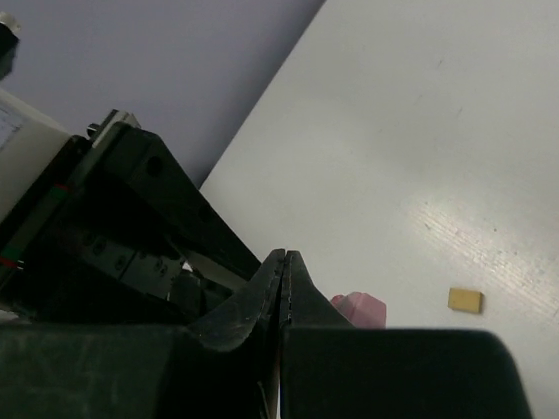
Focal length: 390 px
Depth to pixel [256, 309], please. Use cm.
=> ~9.0 centimetres
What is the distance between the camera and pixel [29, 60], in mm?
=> ~590 millimetres
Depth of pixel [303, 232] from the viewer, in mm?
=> ~596 millimetres
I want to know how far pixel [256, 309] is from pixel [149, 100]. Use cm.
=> ~69.7 centimetres
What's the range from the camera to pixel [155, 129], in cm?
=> ~74.4 centimetres
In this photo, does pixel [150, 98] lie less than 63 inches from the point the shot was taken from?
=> yes
